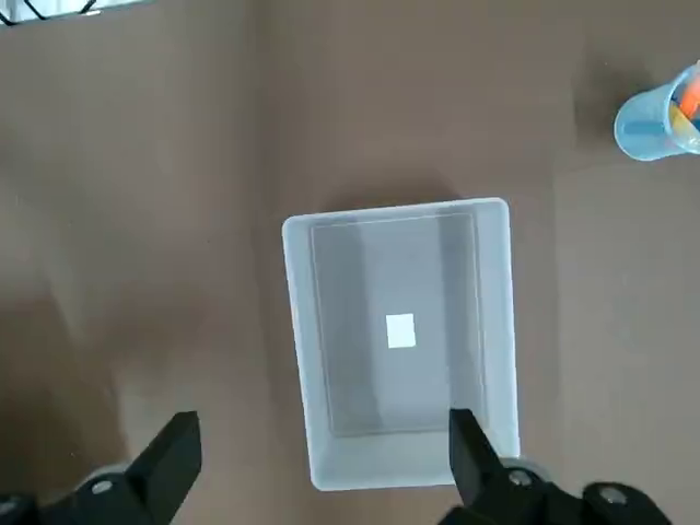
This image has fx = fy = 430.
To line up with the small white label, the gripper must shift right.
